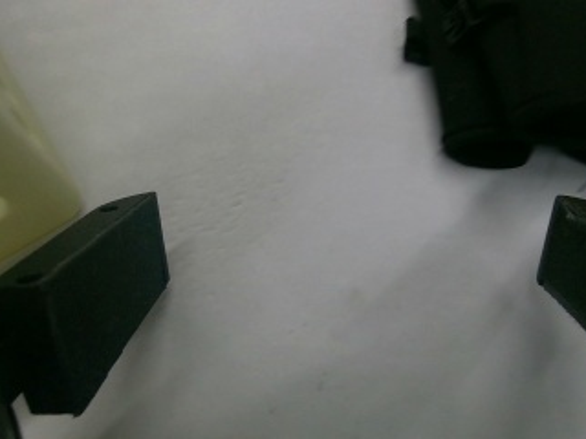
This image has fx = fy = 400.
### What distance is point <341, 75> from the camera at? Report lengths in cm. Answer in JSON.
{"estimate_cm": 13.4}

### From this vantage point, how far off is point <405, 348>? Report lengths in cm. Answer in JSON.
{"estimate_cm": 9.7}

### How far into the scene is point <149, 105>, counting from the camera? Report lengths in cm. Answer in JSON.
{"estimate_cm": 12.9}

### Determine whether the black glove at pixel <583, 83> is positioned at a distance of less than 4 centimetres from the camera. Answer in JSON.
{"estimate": false}

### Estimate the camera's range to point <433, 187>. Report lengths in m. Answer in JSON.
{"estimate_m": 0.116}

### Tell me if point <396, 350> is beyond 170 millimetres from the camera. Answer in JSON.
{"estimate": false}

